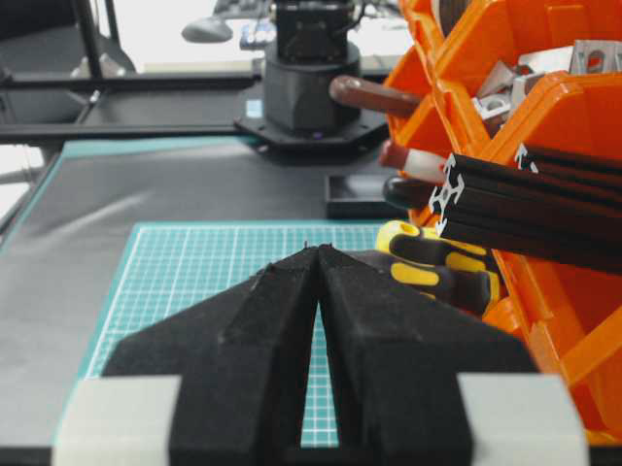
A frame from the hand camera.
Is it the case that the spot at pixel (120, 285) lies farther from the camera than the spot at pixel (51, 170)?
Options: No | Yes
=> No
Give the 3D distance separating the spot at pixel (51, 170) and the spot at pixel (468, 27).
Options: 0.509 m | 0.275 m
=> 0.509 m
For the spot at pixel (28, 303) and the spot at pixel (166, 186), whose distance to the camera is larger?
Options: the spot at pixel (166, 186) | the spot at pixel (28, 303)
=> the spot at pixel (166, 186)
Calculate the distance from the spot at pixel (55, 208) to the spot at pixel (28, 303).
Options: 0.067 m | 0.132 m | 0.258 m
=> 0.132 m
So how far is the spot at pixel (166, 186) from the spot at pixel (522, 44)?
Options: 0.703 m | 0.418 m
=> 0.418 m
